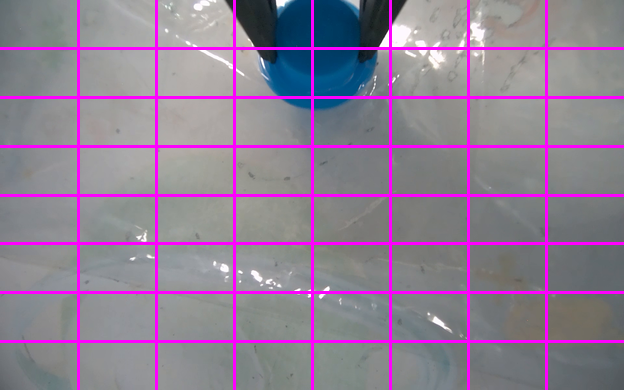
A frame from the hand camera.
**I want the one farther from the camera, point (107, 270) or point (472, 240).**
point (107, 270)

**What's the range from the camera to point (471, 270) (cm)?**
about 11.1 cm

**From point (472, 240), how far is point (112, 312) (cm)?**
about 21.3 cm

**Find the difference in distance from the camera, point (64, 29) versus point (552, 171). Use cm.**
about 3.4 cm

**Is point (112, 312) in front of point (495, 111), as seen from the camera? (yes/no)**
no

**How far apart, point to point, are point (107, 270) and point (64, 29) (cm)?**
about 14.9 cm

